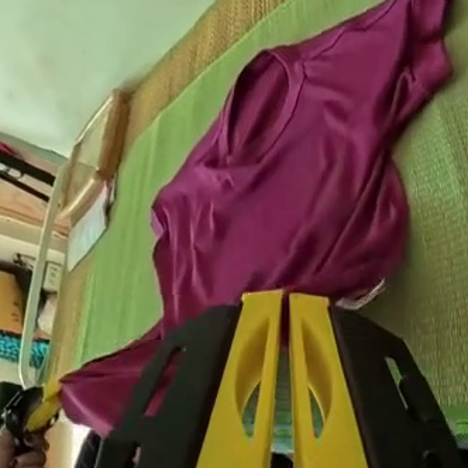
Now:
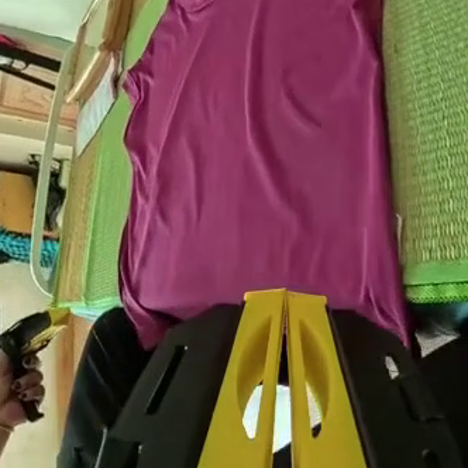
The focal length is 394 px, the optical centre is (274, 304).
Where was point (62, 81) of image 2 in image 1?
[56, 194]
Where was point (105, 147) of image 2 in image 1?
[97, 267]
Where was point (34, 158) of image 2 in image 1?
[20, 258]
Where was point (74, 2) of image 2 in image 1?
[69, 122]
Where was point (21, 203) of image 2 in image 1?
[4, 301]
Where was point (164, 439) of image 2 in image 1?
on the gripper
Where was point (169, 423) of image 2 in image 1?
on the gripper
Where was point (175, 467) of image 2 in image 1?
on the gripper
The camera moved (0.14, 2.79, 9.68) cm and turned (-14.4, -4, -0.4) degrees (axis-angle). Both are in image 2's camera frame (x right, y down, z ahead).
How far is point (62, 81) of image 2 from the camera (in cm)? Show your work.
Same point in image 1: (56, 194)
Lens distortion: too large to triangulate
Estimated depth ≈ 93.7 cm
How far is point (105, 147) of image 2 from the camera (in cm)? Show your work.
Same point in image 1: (97, 267)
Lens distortion: too large to triangulate
Estimated depth ≈ 74.2 cm
